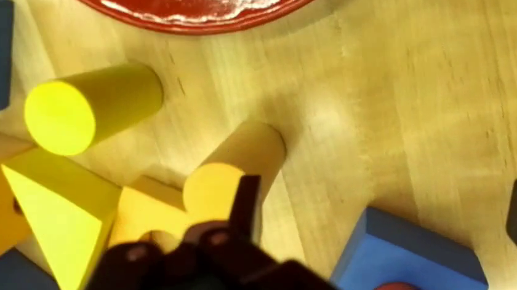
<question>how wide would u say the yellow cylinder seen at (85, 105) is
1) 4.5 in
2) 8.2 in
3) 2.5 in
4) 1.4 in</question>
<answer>4</answer>
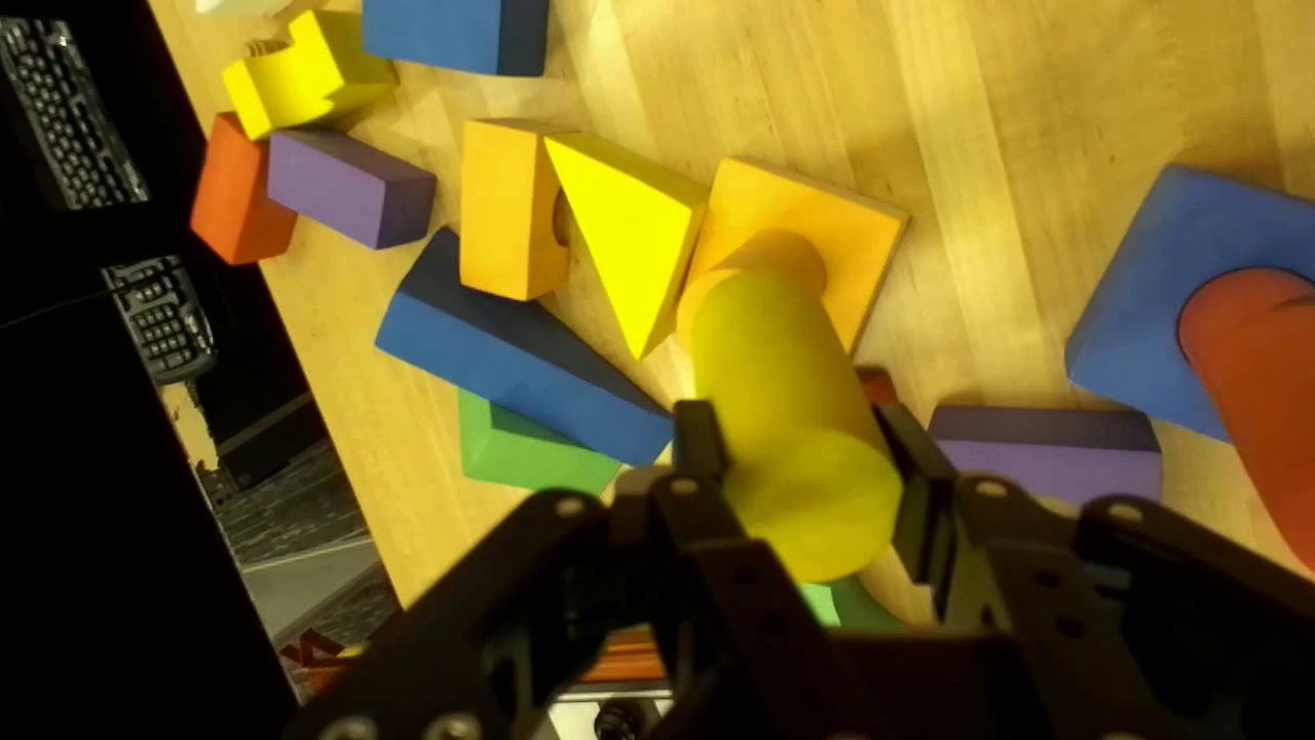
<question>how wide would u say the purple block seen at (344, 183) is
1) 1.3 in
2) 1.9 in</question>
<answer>2</answer>
